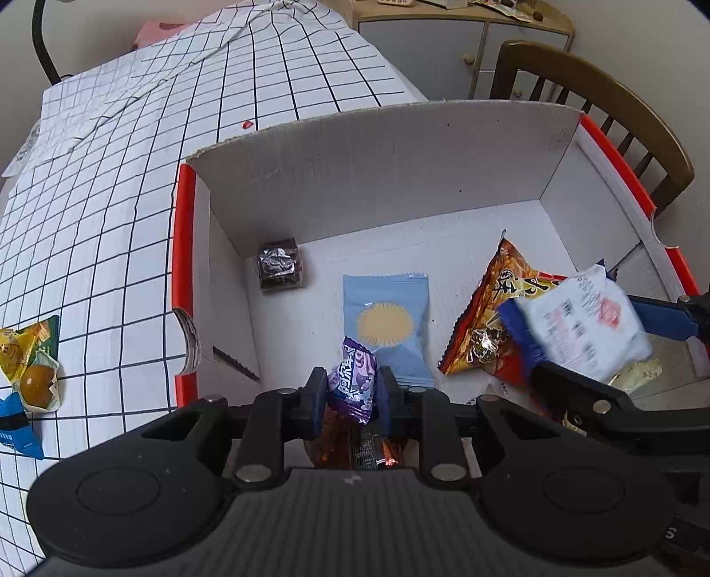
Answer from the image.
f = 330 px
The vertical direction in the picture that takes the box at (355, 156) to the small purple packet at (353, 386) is down.
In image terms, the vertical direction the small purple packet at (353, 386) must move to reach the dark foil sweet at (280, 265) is up.
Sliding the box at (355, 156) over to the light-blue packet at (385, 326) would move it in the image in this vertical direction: down.
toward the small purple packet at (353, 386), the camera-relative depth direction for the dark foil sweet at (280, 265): closer
